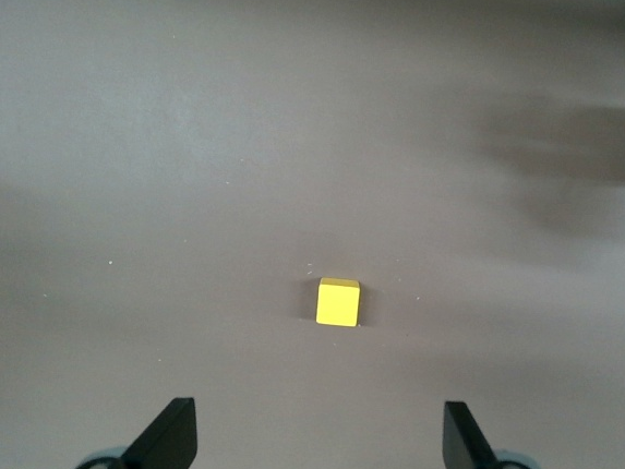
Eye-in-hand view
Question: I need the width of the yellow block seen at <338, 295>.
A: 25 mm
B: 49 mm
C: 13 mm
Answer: B

